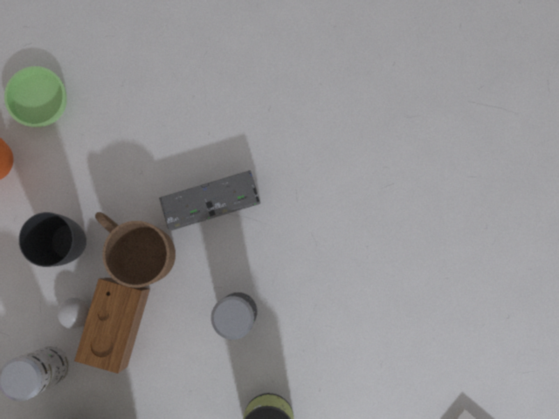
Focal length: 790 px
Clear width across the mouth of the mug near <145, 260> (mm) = 80
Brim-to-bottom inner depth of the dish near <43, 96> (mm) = 20
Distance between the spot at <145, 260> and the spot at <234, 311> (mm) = 194
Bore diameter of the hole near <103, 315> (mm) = 15
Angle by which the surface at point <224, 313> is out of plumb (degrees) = 90
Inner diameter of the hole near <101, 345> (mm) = 30
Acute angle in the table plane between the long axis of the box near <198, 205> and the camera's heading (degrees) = 76
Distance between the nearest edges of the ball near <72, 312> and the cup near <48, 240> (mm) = 48
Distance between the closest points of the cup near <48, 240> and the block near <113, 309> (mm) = 42
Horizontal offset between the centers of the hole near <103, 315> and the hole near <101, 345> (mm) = 40
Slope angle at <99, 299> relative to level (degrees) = 0
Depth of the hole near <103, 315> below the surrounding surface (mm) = 4
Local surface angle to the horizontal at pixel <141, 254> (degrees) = 0
